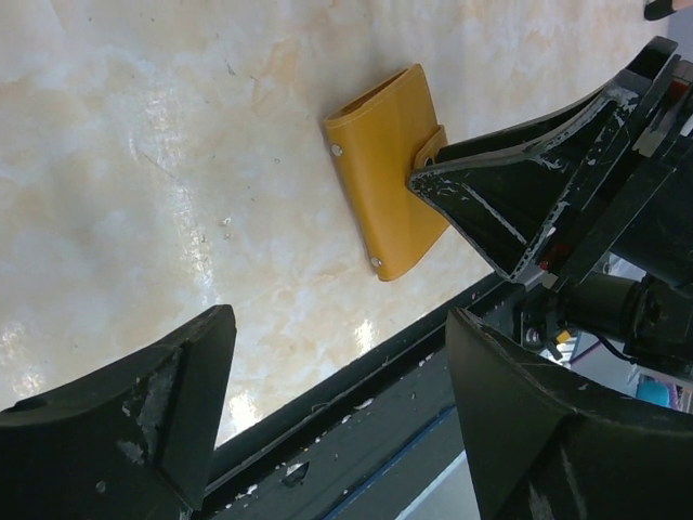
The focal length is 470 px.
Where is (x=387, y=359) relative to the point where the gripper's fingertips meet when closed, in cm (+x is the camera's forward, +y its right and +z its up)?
(17.5, 3.1, -4.9)

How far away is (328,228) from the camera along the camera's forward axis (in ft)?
0.850

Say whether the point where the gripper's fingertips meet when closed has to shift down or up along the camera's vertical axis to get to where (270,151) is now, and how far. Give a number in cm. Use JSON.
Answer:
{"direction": "up", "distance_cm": 7.1}

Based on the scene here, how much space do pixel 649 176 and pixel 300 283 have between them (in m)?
0.164

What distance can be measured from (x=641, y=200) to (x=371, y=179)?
0.408 feet

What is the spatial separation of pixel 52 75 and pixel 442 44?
21.9cm

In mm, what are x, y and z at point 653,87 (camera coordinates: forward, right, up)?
(165, 108, 61)

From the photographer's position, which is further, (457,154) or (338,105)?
(457,154)

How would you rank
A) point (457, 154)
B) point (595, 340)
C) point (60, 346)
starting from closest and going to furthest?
point (60, 346)
point (457, 154)
point (595, 340)

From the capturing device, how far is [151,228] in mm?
192

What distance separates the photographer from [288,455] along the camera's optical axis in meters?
0.276

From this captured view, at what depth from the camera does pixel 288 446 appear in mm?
279

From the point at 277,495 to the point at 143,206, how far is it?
187mm

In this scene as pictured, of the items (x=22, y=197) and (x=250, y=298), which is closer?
(x=22, y=197)

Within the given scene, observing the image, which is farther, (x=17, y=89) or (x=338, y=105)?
(x=338, y=105)

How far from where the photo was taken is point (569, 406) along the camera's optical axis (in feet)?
0.242

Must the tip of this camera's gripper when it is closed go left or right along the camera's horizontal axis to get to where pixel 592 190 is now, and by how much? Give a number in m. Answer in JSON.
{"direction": "right", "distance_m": 0.101}

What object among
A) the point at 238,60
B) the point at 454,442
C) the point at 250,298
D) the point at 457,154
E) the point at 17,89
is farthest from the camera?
the point at 454,442

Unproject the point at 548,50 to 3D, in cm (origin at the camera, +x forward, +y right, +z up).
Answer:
(37.7, 16.2, 16.9)

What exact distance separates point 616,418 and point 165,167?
0.179 m

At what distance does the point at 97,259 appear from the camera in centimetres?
18.1

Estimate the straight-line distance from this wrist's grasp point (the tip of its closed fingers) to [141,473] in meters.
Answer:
0.078

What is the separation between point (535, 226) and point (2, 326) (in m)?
0.220

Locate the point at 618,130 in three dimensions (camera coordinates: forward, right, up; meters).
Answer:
(0.169, 0.098, 0.047)

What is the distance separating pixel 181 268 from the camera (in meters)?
0.205

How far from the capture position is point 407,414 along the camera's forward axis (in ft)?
1.143

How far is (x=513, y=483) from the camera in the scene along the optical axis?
0.091 m
